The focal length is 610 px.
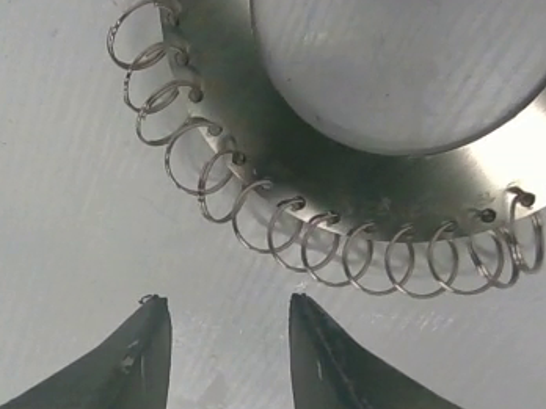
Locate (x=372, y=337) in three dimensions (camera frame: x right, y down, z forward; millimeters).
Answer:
(33, 44, 203)

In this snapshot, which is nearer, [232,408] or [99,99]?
[99,99]

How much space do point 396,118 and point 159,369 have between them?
3.99 inches

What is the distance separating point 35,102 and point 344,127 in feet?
0.327

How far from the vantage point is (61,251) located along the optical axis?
21.2cm

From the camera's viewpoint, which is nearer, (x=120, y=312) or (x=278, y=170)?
(x=278, y=170)

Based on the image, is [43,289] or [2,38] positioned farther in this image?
[43,289]

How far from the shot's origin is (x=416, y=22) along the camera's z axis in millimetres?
172

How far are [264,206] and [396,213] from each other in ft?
0.134

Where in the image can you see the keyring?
[358, 190]

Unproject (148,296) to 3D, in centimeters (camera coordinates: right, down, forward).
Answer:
(-4.4, 3.3, 21.1)

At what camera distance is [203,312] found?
0.211 meters

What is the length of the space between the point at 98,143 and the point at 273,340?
89 mm

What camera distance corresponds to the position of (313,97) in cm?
18.3

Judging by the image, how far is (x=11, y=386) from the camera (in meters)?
0.236

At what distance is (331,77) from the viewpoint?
0.180m

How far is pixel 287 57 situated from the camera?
0.180 meters

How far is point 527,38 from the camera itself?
0.556 ft
